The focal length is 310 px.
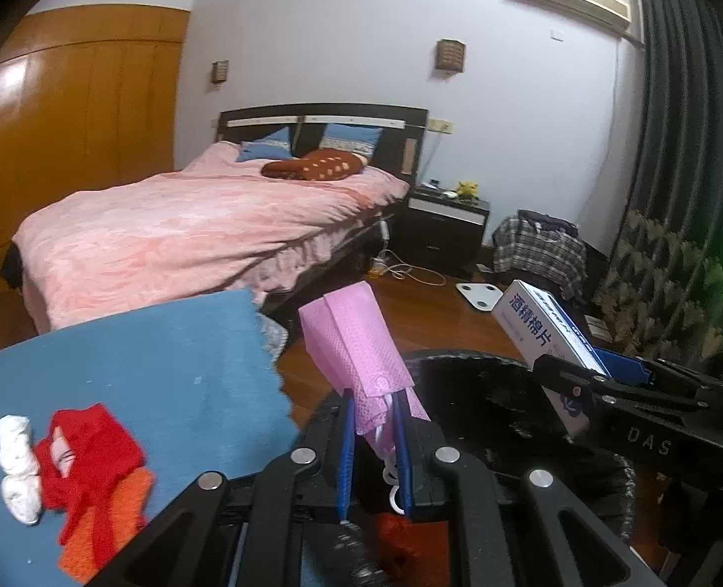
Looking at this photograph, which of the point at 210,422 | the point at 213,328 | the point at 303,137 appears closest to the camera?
the point at 210,422

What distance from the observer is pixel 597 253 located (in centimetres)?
156.4

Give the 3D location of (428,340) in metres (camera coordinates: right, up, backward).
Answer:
(0.278, -0.196, -1.249)

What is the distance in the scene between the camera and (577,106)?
4.513 ft

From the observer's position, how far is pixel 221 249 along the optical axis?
28.62 inches

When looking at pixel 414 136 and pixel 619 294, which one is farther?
pixel 414 136

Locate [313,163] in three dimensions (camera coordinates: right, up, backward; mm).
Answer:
(-258, 700, -1529)

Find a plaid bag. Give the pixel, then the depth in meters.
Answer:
(538,247), 1.651 meters

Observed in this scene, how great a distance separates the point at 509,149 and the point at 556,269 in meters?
0.85

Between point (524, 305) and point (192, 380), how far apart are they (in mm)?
335

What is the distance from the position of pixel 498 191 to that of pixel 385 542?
81.63 inches

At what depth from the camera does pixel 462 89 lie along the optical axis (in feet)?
5.43

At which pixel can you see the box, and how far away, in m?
(543, 327), 0.165 m

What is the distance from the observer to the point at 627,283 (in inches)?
49.34

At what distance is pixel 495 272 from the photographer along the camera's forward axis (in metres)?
1.86

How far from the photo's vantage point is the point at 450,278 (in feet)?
5.97

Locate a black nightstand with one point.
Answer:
(449,227)

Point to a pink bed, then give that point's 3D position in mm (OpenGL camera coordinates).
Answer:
(173,227), at (-505, 187, -700)

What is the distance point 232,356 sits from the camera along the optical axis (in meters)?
0.35

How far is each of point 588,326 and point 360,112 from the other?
6.840 ft

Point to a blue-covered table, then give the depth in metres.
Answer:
[149, 353], 0.324 metres

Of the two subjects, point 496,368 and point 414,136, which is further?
point 414,136

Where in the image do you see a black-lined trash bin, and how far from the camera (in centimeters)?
[478,377], 35.7 centimeters
